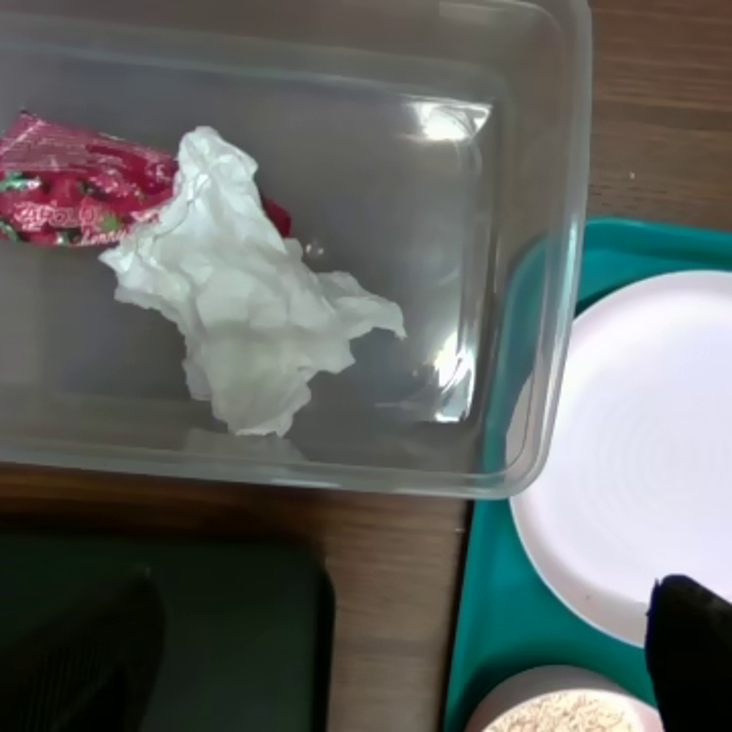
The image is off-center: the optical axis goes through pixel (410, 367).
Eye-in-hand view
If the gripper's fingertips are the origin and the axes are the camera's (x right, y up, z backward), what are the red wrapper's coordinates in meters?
(-0.137, 0.111, -0.180)
